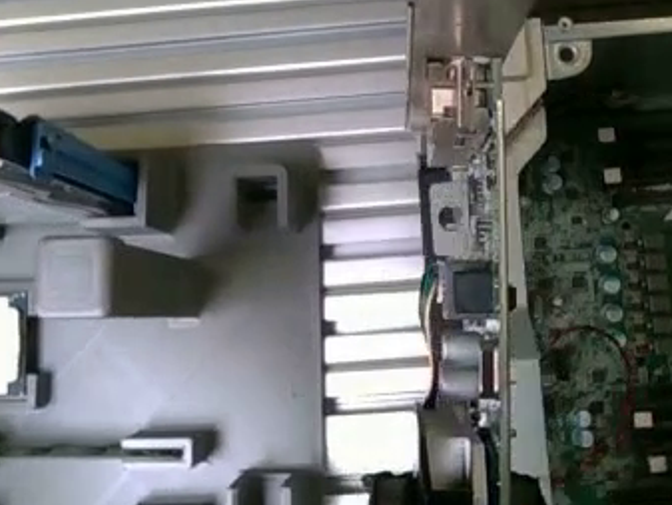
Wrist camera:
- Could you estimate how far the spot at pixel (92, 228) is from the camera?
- It's 0.399 m away.
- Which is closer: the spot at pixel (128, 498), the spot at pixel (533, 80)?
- The nearer one is the spot at pixel (533, 80).
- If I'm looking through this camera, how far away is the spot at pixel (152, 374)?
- I'd estimate 0.421 m.
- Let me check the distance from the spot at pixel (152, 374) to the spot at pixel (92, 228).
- 0.083 m or so.
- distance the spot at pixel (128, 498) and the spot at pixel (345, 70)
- ~0.251 m
